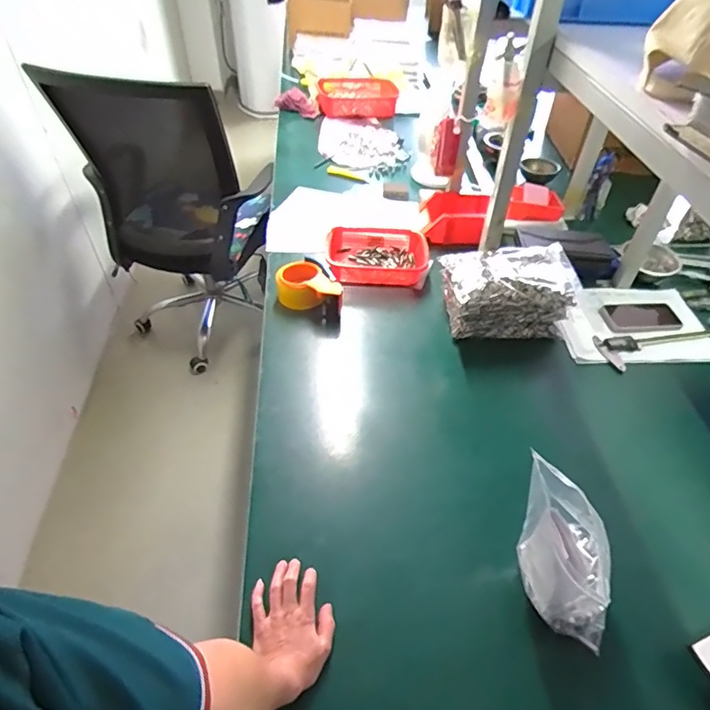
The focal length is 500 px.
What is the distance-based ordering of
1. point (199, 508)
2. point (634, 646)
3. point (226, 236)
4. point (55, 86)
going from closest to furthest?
point (634, 646) < point (55, 86) < point (226, 236) < point (199, 508)

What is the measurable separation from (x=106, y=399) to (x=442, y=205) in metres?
1.501

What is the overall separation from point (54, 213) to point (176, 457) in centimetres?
94.7

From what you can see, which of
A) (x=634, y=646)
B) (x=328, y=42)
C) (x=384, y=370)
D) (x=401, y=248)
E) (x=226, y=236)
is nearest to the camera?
(x=634, y=646)

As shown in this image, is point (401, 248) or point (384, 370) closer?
point (384, 370)

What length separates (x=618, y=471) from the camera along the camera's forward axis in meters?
0.770

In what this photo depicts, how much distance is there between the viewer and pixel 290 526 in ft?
2.228

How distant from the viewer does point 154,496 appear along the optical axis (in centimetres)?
191.2

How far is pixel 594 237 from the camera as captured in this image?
1.138 metres

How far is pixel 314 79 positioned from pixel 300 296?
140.6 centimetres

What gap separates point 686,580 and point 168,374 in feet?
5.882

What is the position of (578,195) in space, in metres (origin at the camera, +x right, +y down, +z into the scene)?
(0.585, -0.417, 1.293)

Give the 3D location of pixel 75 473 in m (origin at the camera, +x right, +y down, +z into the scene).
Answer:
(-1.081, 0.463, 1.967)

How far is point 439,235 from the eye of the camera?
1195 millimetres

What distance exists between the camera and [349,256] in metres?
1.154

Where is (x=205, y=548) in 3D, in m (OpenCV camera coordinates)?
(-0.535, 0.694, 1.783)

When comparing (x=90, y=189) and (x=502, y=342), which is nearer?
(x=502, y=342)

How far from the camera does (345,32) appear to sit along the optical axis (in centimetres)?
230.6

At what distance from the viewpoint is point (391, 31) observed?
228.1 centimetres

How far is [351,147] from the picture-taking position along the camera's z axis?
5.341ft

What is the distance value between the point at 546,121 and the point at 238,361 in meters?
1.465

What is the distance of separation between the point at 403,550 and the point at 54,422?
72.21 inches

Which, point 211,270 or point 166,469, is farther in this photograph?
point 166,469
